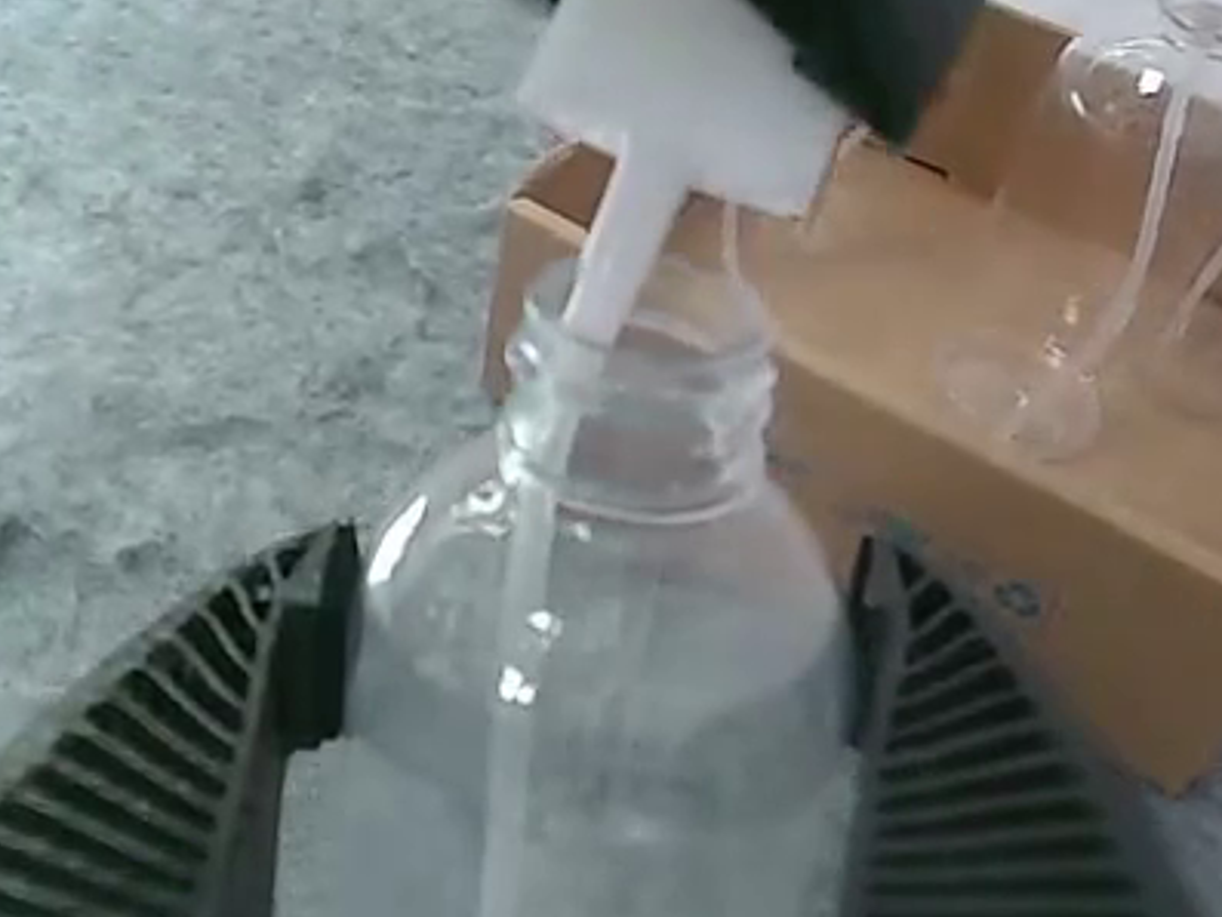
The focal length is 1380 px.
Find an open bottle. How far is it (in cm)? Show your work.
Pixel: (586, 780)
Edges: (361, 624), (847, 674)
Apparent size = sqrt((847 - 361)^2 + (674 - 624)^2) = 489 px
True size ≈ 4.2 cm
Distance from the camera = focal length * true size / apparent size = 1380 * 4.2 / 489 = 11.9 cm
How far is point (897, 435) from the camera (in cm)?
23.7
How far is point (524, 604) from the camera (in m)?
0.11
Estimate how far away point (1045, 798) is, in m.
0.09
